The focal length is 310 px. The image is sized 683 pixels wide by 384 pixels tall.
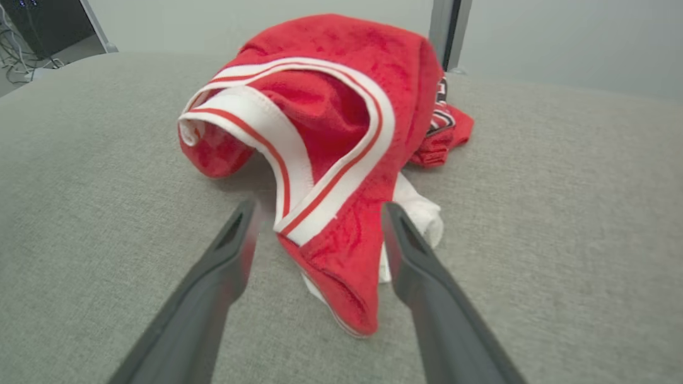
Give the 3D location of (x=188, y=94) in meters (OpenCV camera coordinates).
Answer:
(-0.174, -0.111, 0.340)

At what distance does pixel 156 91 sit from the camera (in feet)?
1.160

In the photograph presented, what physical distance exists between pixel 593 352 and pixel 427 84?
0.500 ft

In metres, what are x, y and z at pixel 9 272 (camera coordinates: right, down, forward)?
(-0.230, 0.056, 0.191)

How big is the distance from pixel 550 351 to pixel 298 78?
0.579ft

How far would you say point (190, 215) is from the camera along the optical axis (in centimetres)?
20.9

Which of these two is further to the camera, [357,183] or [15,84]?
[15,84]

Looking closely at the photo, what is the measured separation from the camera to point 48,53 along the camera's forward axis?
5.403 ft

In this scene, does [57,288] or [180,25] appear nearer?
[57,288]

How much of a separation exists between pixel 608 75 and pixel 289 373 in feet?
2.259

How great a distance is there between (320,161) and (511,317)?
12.5cm

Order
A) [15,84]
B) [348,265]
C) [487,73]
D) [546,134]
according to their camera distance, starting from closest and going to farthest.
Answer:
[348,265]
[546,134]
[487,73]
[15,84]

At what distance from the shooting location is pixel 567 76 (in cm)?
56.6

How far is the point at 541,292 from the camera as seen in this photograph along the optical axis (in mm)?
163

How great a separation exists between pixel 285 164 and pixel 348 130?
3.7 centimetres

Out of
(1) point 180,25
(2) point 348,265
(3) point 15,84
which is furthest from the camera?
(3) point 15,84

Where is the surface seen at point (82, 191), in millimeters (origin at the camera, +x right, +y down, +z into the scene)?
(-211, -1, 235)

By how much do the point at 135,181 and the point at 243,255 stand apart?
20.8cm

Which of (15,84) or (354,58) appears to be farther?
(15,84)

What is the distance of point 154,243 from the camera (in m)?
0.196

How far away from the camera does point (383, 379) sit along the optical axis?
0.141 m

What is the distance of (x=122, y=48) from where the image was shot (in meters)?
0.931

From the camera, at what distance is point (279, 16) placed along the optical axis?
681mm
